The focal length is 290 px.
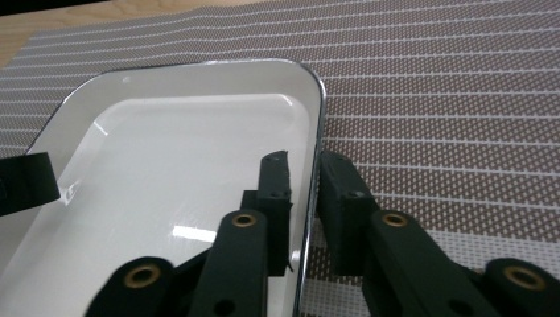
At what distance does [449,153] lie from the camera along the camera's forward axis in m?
0.12

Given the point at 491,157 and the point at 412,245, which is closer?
the point at 412,245

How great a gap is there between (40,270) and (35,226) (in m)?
0.03

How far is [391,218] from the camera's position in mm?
69

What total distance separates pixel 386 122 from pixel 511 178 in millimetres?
51

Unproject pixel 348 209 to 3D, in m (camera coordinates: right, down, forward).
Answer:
(0.017, 0.013, 0.071)

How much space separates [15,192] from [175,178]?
5.6 centimetres

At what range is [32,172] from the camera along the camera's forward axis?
0.11 metres

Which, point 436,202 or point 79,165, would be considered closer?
point 436,202

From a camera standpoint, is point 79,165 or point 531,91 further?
point 79,165

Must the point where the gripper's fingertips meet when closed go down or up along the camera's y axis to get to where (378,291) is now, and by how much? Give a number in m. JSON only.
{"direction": "down", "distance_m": 0.024}

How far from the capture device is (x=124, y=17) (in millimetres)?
243

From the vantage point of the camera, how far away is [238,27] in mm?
195

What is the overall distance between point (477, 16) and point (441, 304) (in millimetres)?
159

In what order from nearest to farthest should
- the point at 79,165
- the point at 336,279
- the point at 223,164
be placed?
the point at 336,279, the point at 223,164, the point at 79,165

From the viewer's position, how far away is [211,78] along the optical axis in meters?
0.15

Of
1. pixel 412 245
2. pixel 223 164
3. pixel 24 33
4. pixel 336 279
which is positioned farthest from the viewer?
pixel 24 33

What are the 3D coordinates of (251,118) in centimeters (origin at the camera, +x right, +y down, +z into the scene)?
(-1.4, -2.0, 14.2)

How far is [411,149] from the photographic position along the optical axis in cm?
12.0

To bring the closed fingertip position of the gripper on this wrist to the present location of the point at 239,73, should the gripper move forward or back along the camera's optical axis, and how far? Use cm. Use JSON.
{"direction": "forward", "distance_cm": 3.1}

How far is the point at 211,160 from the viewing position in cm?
13.2

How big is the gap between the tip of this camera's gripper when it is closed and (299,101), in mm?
43

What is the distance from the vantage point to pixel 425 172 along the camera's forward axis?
4.47 inches

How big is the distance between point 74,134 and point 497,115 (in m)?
0.22

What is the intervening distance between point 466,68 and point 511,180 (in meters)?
0.06

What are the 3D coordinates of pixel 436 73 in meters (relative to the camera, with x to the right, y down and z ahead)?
(0.075, -0.040, 0.136)

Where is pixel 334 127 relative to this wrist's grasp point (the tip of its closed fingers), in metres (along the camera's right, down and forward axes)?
(0.017, -0.021, 0.020)
